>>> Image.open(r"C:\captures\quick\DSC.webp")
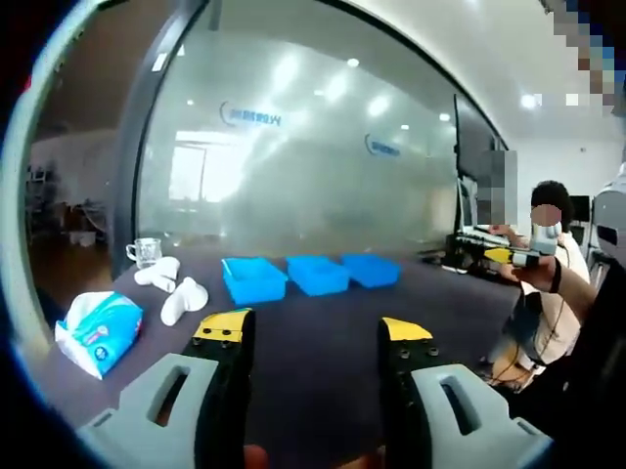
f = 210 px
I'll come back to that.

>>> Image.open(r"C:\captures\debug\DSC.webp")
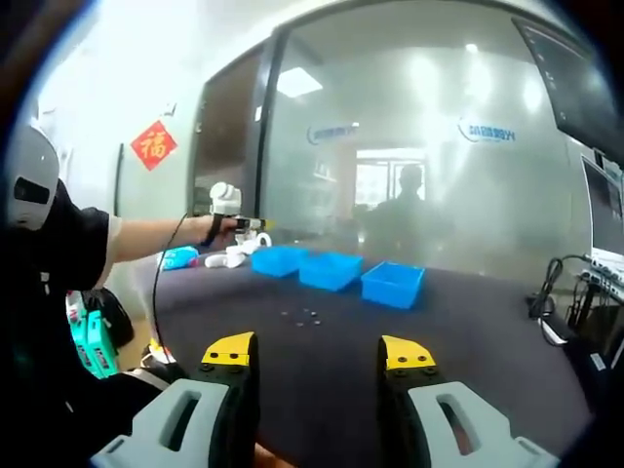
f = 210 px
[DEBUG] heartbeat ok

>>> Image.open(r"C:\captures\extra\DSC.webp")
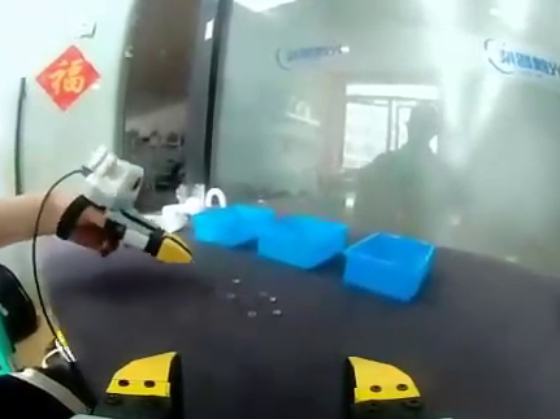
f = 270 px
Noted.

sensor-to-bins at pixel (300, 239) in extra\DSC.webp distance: 0.434 m
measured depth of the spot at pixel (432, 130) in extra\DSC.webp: 0.600 m
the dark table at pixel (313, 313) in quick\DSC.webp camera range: 0.375 m
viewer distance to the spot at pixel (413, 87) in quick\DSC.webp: 1.035 m
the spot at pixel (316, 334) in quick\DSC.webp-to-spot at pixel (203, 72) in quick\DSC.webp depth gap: 0.242 m
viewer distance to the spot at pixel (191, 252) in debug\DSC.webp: 0.562 m
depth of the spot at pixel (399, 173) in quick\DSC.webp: 1.031 m
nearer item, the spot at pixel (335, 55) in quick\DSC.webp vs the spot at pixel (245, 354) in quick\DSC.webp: the spot at pixel (245, 354) in quick\DSC.webp
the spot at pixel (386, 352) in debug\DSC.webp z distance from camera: 0.086 m
